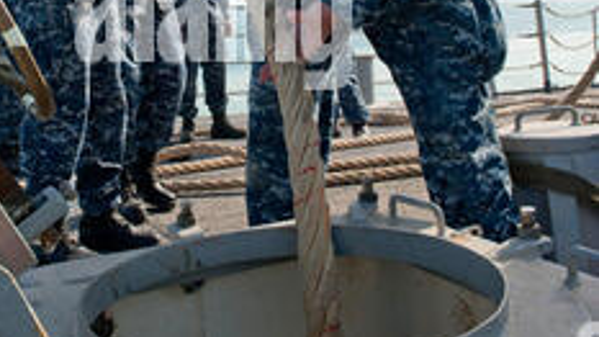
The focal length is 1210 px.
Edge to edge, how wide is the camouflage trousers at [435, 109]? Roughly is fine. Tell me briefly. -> I'd say 0.5 m.
